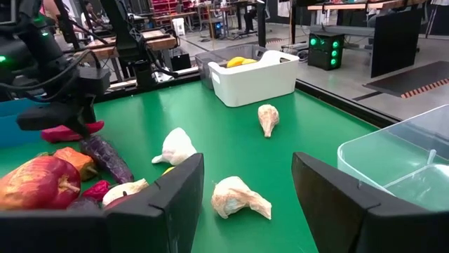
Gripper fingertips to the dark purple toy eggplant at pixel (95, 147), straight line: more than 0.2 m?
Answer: yes
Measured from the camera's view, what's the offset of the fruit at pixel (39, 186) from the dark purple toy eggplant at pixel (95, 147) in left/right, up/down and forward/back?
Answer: left: 0.006 m, down: 0.035 m and back: 0.102 m
